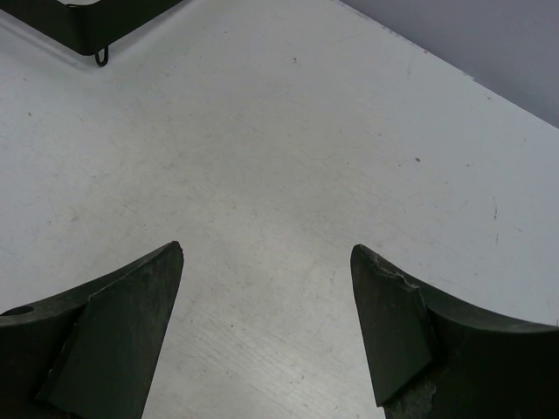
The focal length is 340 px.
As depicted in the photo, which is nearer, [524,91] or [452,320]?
[452,320]

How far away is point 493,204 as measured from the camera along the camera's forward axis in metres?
0.415

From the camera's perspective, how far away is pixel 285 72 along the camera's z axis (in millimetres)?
439

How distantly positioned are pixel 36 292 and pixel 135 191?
11.3 cm

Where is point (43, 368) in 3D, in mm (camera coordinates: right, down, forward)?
(-44, 29, 63)

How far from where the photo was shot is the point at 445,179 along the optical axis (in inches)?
16.39

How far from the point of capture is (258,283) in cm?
30.4

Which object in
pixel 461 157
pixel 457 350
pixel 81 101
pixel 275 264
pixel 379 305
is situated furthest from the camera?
pixel 461 157

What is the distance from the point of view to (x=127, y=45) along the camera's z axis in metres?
0.398

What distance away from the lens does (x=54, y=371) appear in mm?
66

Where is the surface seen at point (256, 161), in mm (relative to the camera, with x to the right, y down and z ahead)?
(-25, -57, 364)

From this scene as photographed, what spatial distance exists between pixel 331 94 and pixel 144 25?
24.8 centimetres

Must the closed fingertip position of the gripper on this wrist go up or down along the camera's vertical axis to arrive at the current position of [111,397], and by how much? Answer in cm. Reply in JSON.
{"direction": "down", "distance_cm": 3.1}

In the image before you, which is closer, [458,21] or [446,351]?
[446,351]

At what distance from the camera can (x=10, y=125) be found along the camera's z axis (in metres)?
0.319

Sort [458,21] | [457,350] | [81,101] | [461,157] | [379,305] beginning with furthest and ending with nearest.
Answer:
[458,21], [461,157], [81,101], [379,305], [457,350]

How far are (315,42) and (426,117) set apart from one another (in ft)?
0.613

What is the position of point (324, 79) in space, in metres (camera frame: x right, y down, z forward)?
(0.059, -0.177, 0.449)

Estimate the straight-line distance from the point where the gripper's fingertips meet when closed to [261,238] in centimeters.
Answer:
17.6

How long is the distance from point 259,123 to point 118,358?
0.331m

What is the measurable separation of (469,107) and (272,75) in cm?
29.2

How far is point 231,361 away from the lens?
0.885ft

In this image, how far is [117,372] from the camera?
91 millimetres

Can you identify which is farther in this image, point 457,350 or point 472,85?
point 472,85

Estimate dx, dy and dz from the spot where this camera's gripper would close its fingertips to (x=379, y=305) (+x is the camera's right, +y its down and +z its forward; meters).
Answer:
(0.038, 0.012, -0.042)

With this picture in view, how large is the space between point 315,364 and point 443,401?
230 mm

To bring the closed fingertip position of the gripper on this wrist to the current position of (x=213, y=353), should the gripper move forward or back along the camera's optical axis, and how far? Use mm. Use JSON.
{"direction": "forward", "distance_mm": 120}
